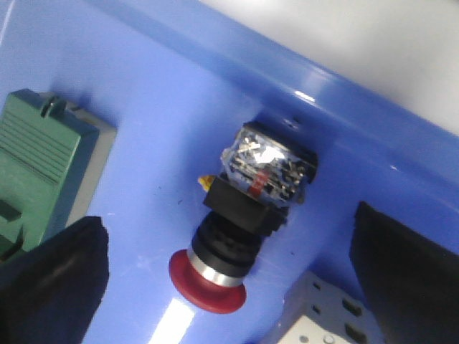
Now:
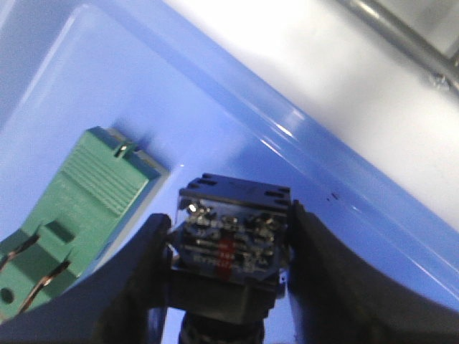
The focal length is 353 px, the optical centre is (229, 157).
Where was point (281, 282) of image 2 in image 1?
on the gripper
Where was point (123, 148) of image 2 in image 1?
[50, 105]
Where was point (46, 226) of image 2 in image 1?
out of view
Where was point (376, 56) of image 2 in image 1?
out of view
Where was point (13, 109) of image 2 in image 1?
out of view
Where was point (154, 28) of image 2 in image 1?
out of view
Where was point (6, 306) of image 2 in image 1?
out of view
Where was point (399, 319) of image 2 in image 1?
on the gripper
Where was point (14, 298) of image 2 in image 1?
out of view
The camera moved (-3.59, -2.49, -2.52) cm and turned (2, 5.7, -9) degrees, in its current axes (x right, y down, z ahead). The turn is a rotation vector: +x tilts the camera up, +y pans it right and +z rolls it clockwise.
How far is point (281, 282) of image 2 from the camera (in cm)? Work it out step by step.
Same point in image 1: it moves with the camera, so can't triangulate
Depth ≈ 10.3 cm
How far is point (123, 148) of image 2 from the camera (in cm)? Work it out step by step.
Same point in image 1: (50, 105)
Lens distortion: small
With the camera's turn undone = (50, 105) rotated by (-2, -5.7, 9) degrees = (15, 83)
Shift in x = 15 − 123 = -108 px
Pixels from centre = 15 − 229 = -214 px
Depth = (focal length × move right − pixels from centre × move ahead) ÷ shift = (353 × (-3.59) − (-214) × (-2.52)) ÷ (-108) = (-1267.27 − 539.28) ÷ (-108) = -1806.55 ÷ (-108) = 16.7 cm
